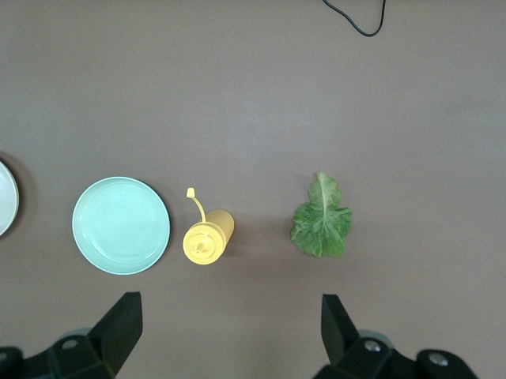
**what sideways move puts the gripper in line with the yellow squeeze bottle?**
2.2 inches to the left.

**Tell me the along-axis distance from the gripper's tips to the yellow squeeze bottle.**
11.1 inches.

